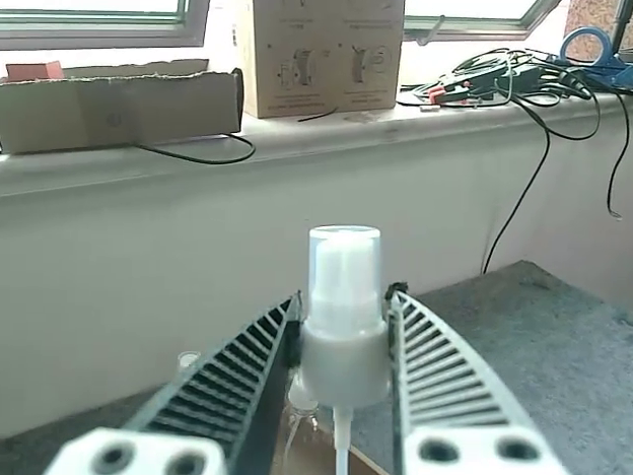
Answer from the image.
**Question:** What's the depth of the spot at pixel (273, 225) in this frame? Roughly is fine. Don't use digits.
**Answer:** fifty-one centimetres

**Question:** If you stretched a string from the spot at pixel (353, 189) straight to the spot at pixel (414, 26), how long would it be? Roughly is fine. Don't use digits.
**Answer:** seventy-three centimetres

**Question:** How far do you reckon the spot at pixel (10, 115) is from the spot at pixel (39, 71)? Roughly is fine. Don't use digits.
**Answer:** four centimetres

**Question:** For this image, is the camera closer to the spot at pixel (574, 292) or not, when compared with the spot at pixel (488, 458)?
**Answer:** no

